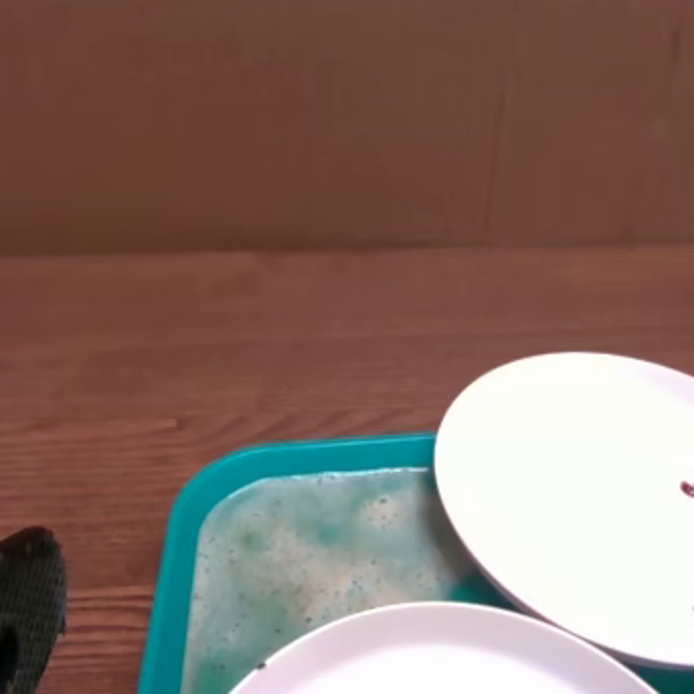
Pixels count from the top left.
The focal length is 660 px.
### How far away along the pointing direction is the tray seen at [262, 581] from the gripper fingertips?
About 13.8cm along the axis.

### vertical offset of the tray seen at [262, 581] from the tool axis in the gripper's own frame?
The gripper should go 15.2cm down.

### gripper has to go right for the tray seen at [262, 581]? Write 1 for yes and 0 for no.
0

